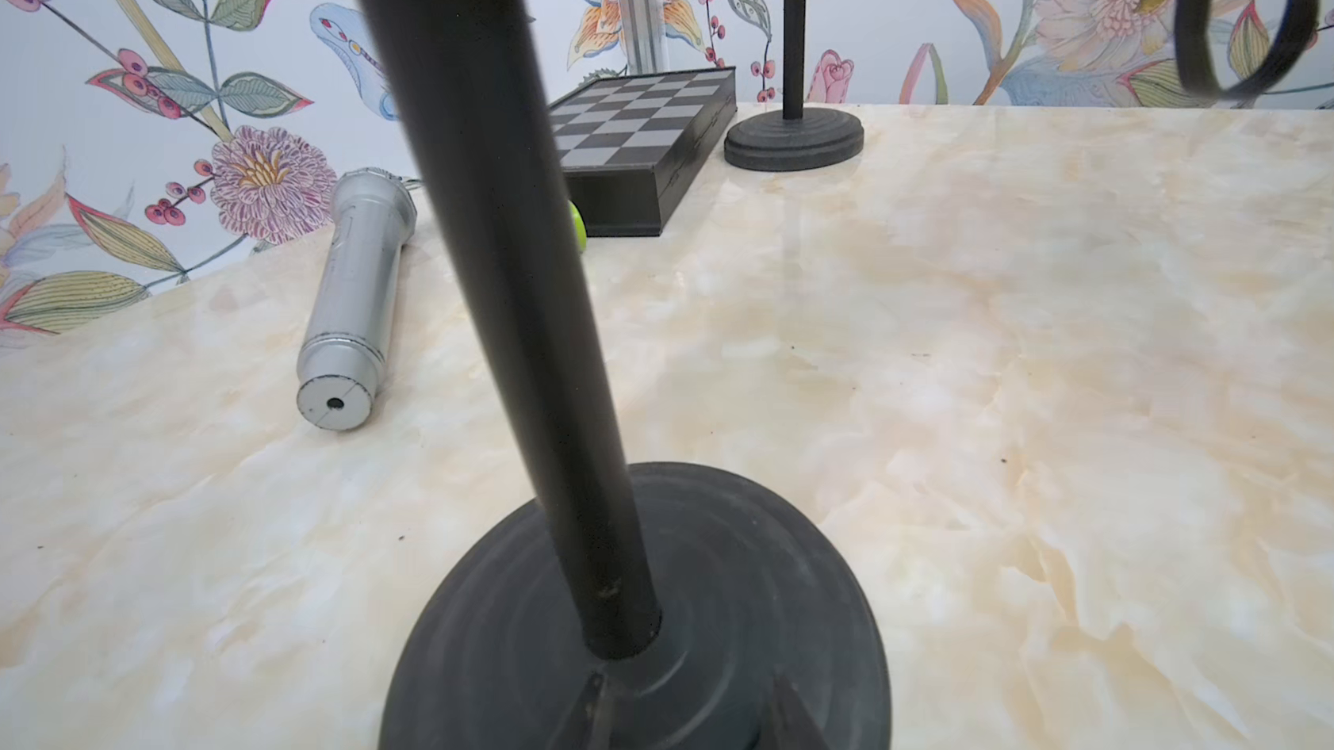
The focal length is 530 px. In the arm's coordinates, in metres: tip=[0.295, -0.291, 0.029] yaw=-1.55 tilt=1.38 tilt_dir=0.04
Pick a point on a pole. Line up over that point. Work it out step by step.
Pole: at (461, 107)
Going straight down, the gripper lands at: (692, 717)
Gap right in the picture ≈ -0.012 m
Gap up in the picture ≈ 0.011 m
Picture right, in the arm's axes = (cos(yaw), sin(yaw)) = (cos(-1.55), sin(-1.55)) = (0.021, -1.000)
Picture up, in the arm's axes = (-sin(yaw), cos(yaw)) = (1.000, 0.021)
Move = gap right · picture right + gap up · picture up = -0.012 · (0.021, -1.000) + 0.011 · (1.000, 0.021) = (0.011, 0.012) m
New position = tip + move = (0.295, -0.291) + (0.011, 0.012) = (0.306, -0.279) m
Distance to move = √(0.011² + 0.012²) = 0.016 m
Lined up before the move (within 0.02 m)? 0.016 < 0.02, so yes
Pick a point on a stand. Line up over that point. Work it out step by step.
Stand: at (789, 140)
Going straight down, the gripper lands at: (692, 717)
Gap right in the picture ≈ 0.078 m
Gap up in the picture ≈ 0.395 m
Picture right, in the arm's axes = (cos(yaw), sin(yaw)) = (cos(-1.55), sin(-1.55)) = (0.021, -1.000)
Picture up, in the arm's axes = (-sin(yaw), cos(yaw)) = (1.000, 0.021)
Move = gap right · picture right + gap up · picture up = 0.078 · (0.021, -1.000) + 0.395 · (1.000, 0.021) = (0.397, -0.070) m
New position = tip + move = (0.295, -0.291) + (0.397, -0.070) = (0.692, -0.361) m
Distance to move = √(0.397² + (-0.070)²) = 0.403 m
Lined up before the move (within 0.02 m)? 0.403 ≥ 0.02, so no
